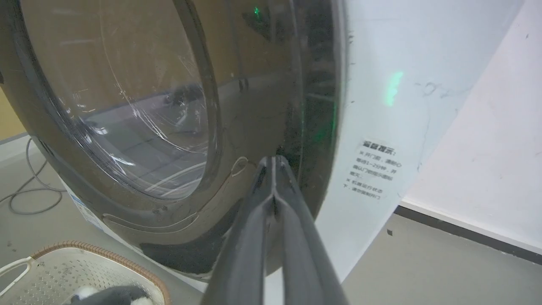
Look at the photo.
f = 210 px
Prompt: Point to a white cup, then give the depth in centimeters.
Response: no white cup in this image

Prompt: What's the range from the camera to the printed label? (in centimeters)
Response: 16.6 cm

